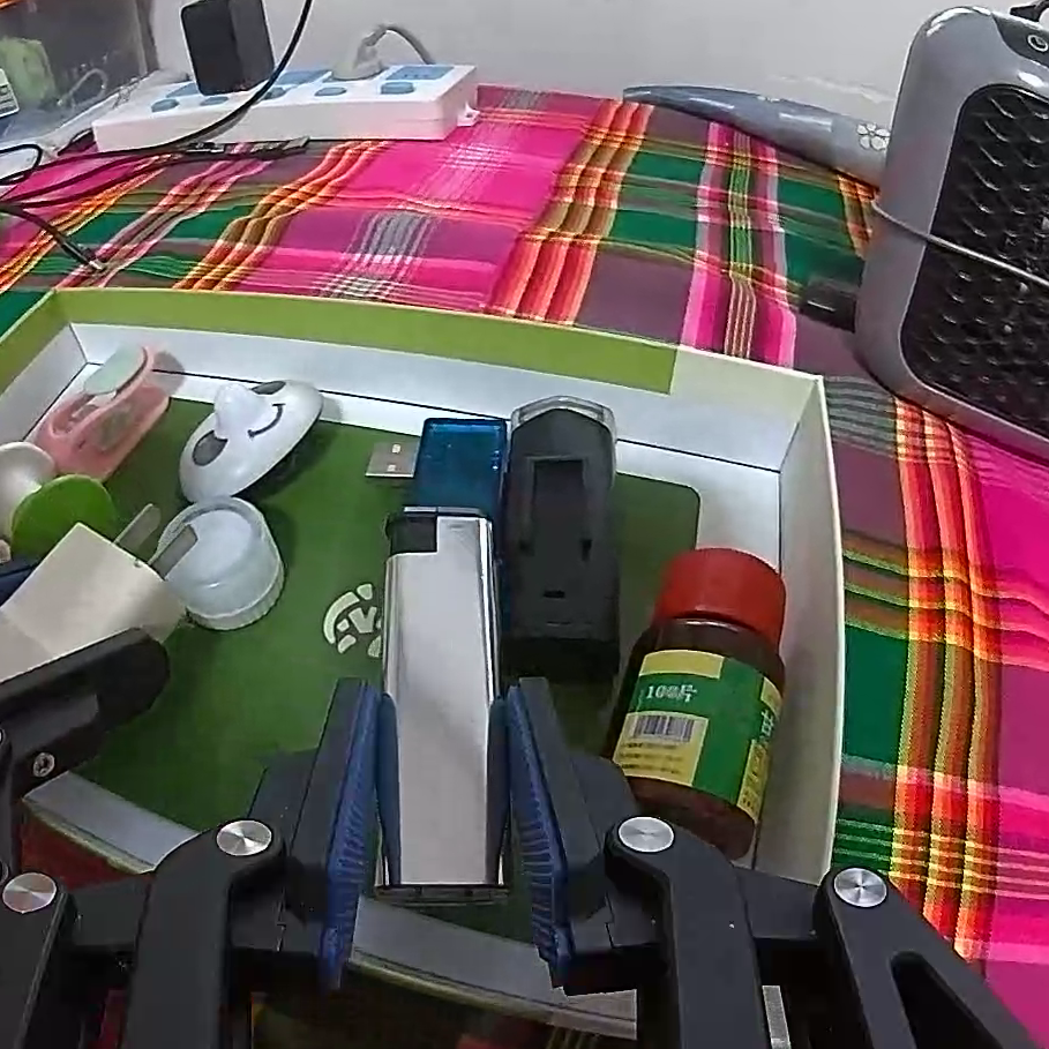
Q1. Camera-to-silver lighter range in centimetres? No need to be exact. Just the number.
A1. 11

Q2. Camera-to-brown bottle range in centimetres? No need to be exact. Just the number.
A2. 11

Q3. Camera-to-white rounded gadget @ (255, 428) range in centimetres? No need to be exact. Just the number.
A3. 17

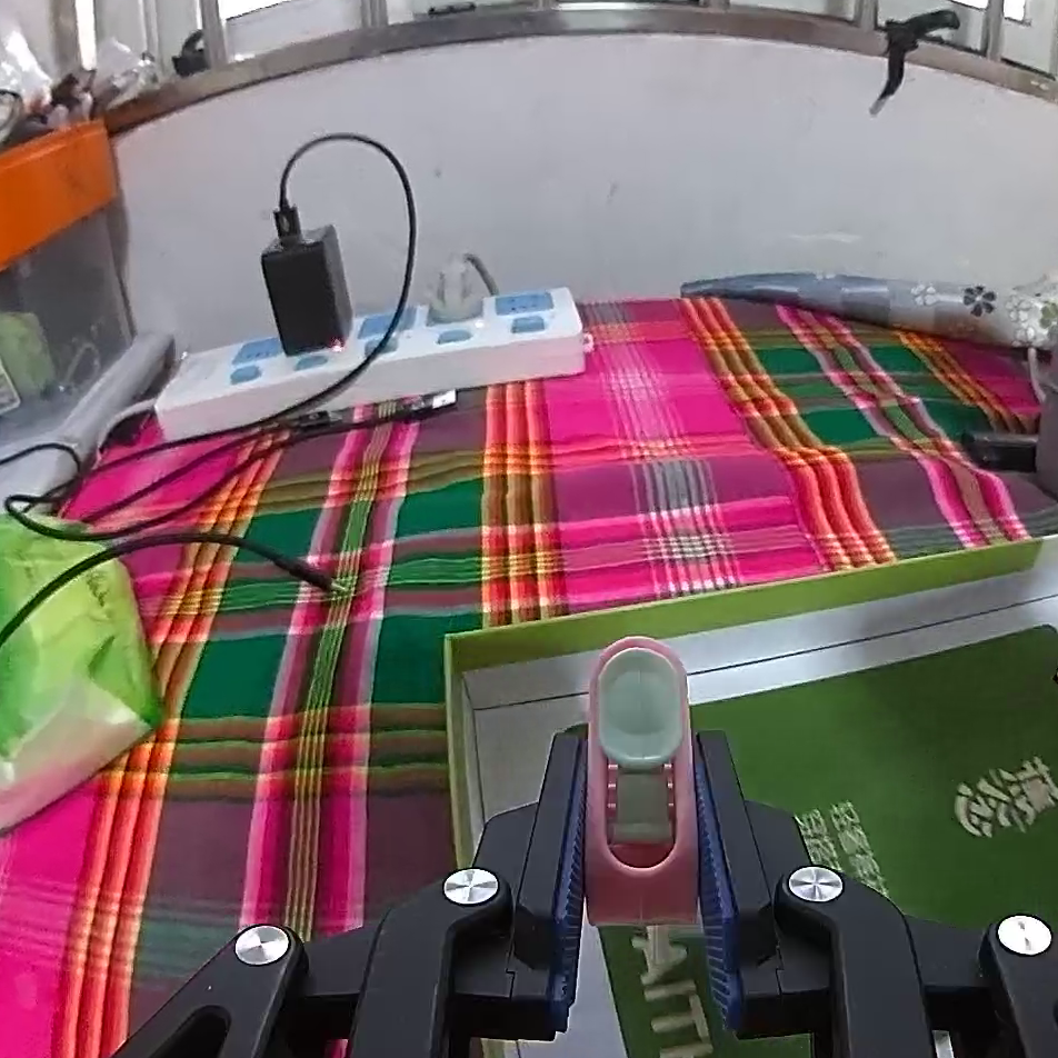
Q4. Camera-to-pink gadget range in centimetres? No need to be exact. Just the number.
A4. 11

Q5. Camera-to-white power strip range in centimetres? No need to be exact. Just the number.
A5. 35

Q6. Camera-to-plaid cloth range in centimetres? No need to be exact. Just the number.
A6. 31

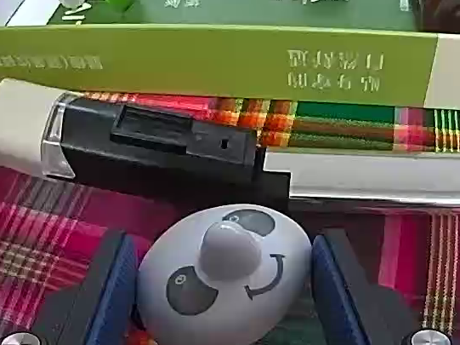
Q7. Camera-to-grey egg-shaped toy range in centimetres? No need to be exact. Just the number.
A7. 11

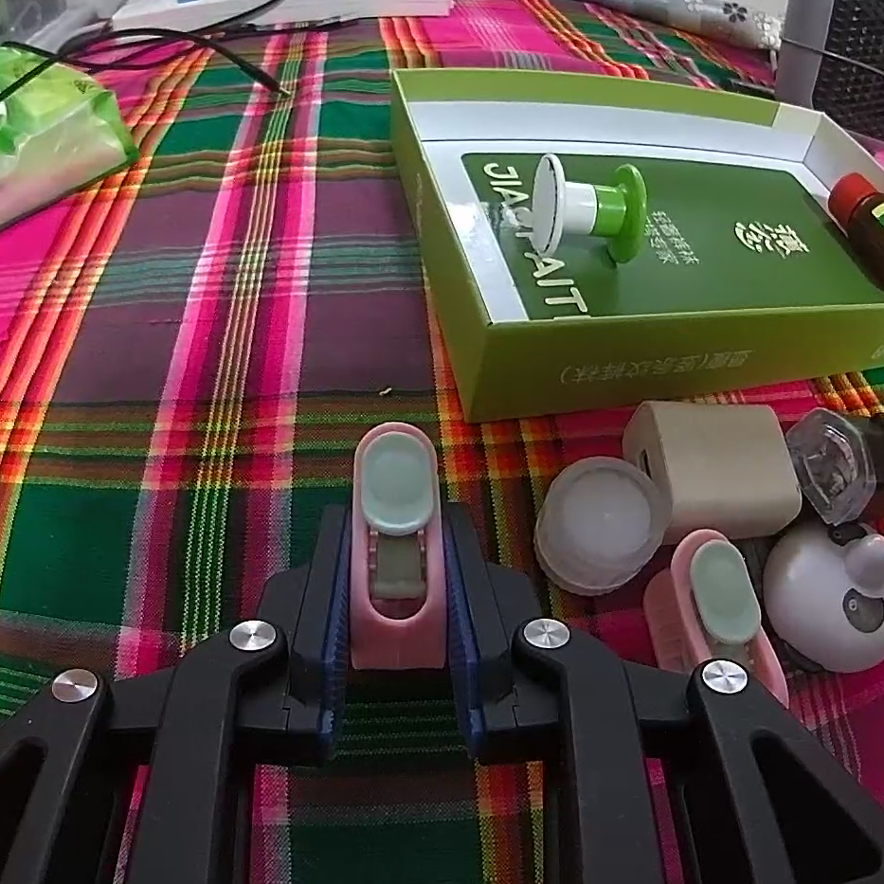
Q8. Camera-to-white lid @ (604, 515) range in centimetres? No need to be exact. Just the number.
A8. 11

